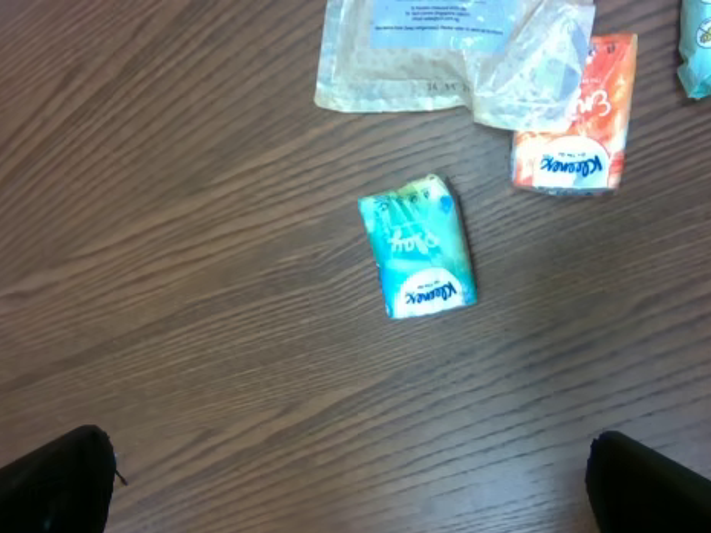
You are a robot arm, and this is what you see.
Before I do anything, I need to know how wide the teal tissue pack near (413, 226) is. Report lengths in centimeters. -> 4.9cm
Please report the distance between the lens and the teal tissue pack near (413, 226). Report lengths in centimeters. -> 26.8cm
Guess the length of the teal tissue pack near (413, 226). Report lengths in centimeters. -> 7.2cm
